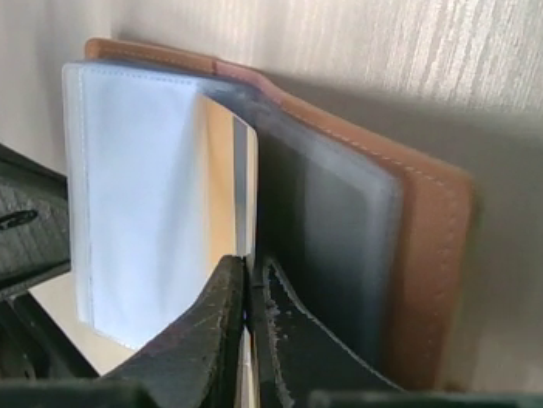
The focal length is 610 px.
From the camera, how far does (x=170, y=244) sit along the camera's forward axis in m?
0.182

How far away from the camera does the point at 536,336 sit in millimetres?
120

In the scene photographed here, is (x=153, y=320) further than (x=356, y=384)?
Yes

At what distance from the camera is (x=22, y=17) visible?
10.37 inches

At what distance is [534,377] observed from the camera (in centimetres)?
12.2

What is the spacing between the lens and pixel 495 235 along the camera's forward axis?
0.121 meters

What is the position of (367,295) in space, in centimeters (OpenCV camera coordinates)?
(2.0, 1.9, 12.9)

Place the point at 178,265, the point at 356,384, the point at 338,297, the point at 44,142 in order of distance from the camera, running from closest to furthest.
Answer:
the point at 356,384, the point at 338,297, the point at 178,265, the point at 44,142

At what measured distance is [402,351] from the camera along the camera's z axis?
0.128 metres

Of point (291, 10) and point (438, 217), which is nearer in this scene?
point (438, 217)

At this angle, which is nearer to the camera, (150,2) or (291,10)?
(291,10)

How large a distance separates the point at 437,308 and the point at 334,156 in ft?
0.122

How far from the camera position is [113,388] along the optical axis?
3.4cm

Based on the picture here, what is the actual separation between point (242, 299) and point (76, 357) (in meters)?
0.221

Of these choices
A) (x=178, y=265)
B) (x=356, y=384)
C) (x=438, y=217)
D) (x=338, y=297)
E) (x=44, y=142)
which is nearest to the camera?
(x=356, y=384)

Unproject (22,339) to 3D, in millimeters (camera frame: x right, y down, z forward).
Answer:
(-140, 76, 341)

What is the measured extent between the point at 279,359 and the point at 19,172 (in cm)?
15.3

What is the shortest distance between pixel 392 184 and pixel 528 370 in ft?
0.154

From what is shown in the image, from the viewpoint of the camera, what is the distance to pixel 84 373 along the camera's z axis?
0.988 ft

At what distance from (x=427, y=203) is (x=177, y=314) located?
99 mm

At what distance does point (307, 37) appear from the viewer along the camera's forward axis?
145 mm

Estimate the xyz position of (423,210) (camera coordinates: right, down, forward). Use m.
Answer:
(0.029, 0.001, 0.117)
